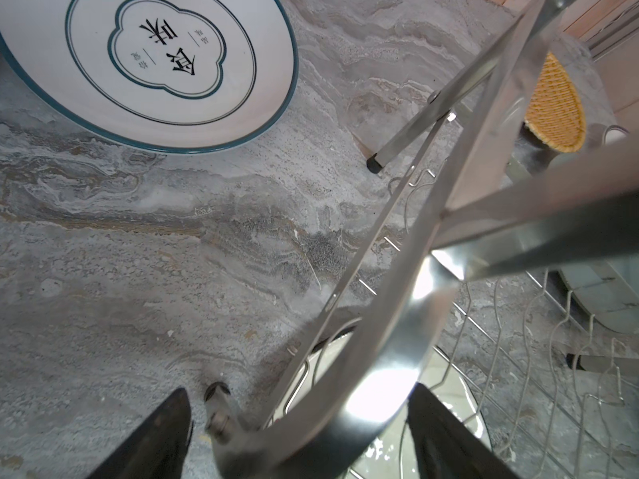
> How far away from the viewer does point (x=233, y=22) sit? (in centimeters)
About 24.5 cm.
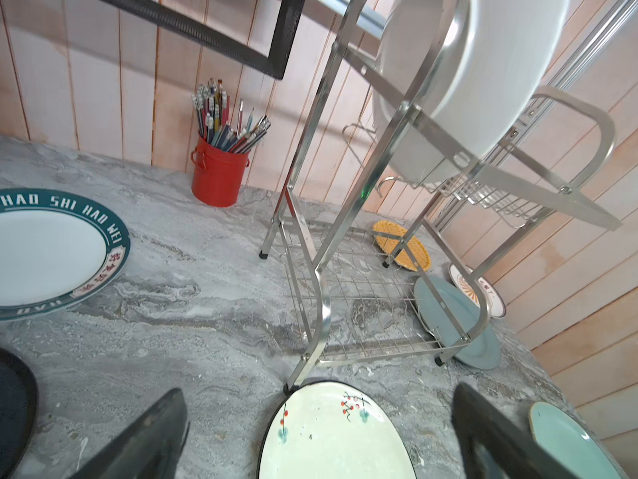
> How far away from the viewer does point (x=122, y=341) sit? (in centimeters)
About 31.3 cm.
